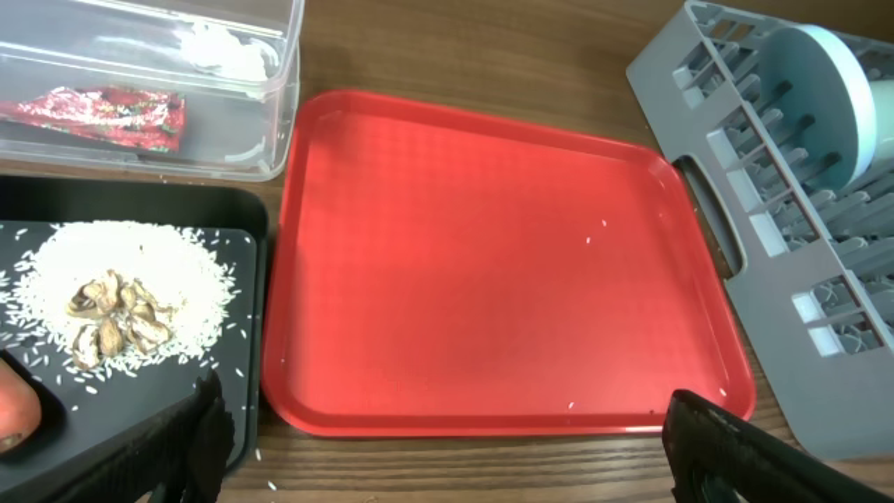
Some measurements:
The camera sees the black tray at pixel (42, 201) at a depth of 0.289 m.
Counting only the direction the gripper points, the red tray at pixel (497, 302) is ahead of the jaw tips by 0.246 m.
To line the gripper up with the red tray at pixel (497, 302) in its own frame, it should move 0.041 m to the right and 0.129 m down.
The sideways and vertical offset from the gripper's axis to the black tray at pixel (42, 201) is 0.262 m to the left and 0.026 m down.
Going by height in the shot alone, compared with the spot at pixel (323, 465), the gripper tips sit higher.
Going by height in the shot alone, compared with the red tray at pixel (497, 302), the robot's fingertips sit lower.
